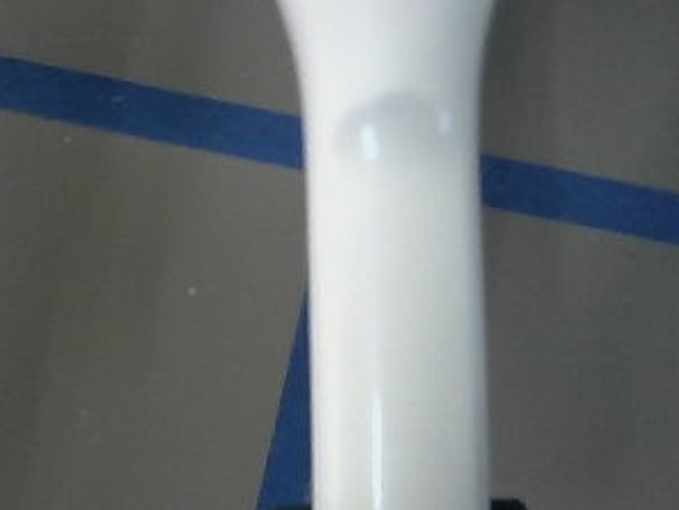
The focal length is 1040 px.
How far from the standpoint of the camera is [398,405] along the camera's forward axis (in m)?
0.134

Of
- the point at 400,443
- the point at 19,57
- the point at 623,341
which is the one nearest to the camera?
the point at 400,443

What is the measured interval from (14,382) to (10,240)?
2.8 centimetres

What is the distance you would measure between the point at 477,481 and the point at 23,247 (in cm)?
9.8

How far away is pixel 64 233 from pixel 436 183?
8.4 cm

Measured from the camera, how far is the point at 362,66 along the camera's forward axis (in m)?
0.136

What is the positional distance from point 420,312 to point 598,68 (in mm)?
76

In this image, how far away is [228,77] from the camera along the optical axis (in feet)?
0.605

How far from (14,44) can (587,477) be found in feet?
0.450

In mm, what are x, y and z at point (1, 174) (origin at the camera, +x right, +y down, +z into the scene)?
(-61, -15, 187)

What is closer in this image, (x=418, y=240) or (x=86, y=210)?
(x=418, y=240)

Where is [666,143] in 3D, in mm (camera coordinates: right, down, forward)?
(60, -21, 193)

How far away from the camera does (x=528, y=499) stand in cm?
21.2

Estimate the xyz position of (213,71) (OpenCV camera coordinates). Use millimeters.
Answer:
(-23, -33, 184)

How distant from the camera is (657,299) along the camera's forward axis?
201 mm

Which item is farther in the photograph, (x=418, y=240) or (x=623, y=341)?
(x=623, y=341)

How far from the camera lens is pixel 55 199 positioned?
18.9cm

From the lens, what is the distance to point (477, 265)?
140 mm

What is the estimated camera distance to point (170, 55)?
0.183m

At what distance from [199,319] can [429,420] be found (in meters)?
0.073

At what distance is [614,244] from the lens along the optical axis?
198mm

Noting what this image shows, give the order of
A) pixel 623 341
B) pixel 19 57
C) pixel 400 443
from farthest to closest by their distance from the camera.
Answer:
pixel 623 341, pixel 19 57, pixel 400 443
